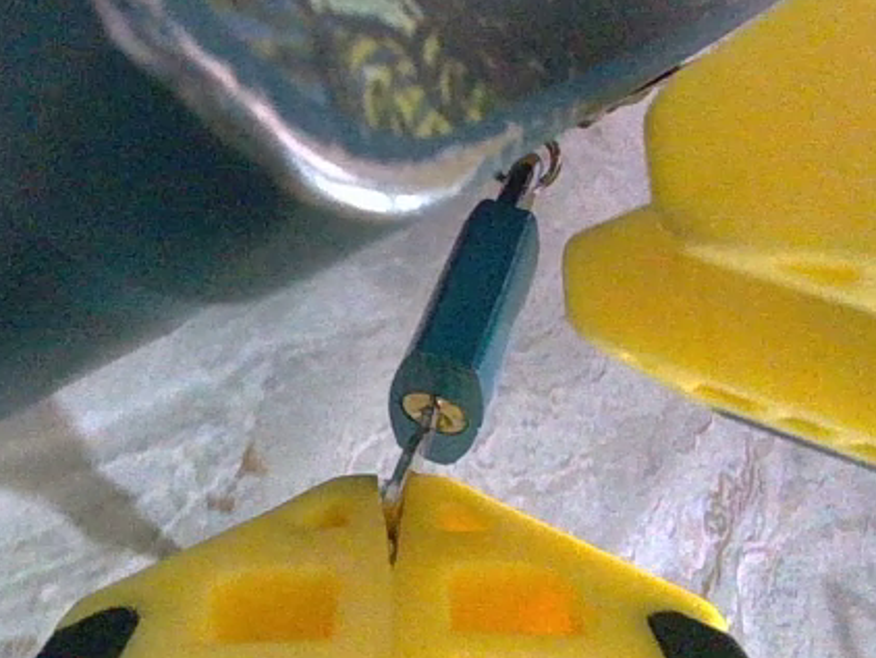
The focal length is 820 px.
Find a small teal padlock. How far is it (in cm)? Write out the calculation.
Location: (468, 322)
Edges: (427, 309), (510, 337)
Apparent size = √((510 − 427)² + (337 − 309)²) = 88 px
Real size ≈ 1.1 cm
Depth = focal length × real size ÷ apparent size = 820 × 1.1 ÷ 88 = 10.3 cm
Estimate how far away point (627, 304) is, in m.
0.120
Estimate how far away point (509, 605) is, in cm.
7.1
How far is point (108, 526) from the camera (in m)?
0.098
